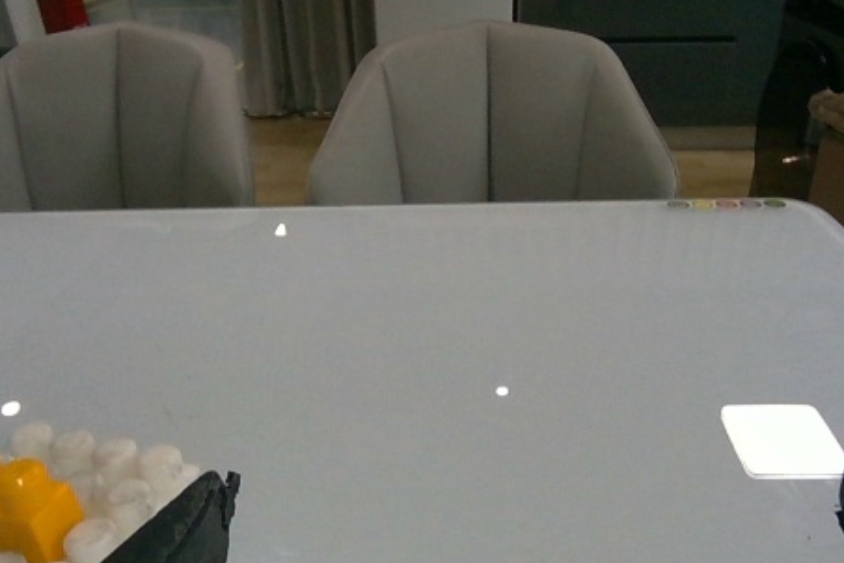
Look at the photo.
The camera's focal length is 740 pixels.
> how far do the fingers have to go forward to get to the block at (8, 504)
19.5 centimeters
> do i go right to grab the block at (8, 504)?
no
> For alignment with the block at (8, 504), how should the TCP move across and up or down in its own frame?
left by 22.8 centimeters, then down by 20.0 centimeters
